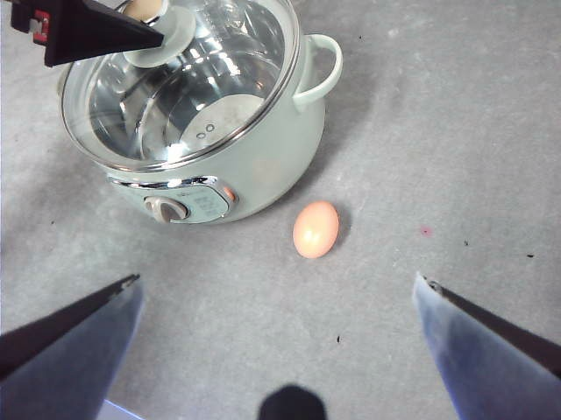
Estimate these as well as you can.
1. How would the fingertips need to move, in cm along the camera axes x right, y down, z forward, to reach the egg? Give x, y, z.
(2.7, -0.6, 23.9)
